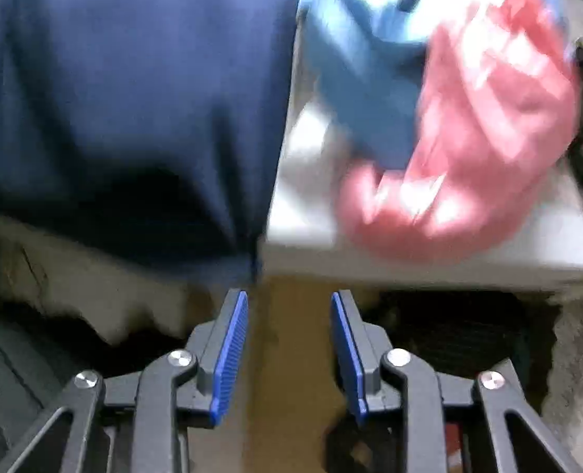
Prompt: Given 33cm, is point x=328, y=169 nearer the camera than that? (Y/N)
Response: Y

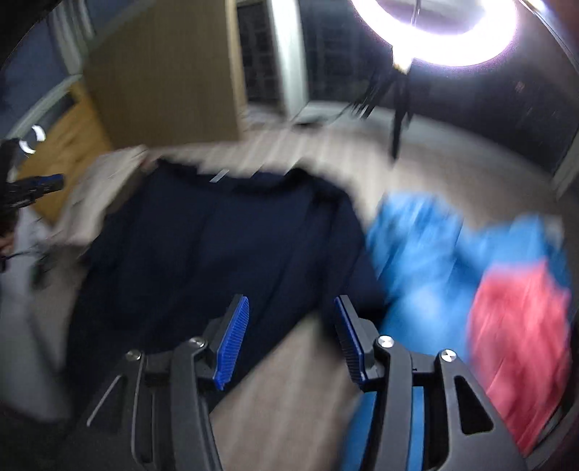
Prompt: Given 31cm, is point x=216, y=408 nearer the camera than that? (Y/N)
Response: Y

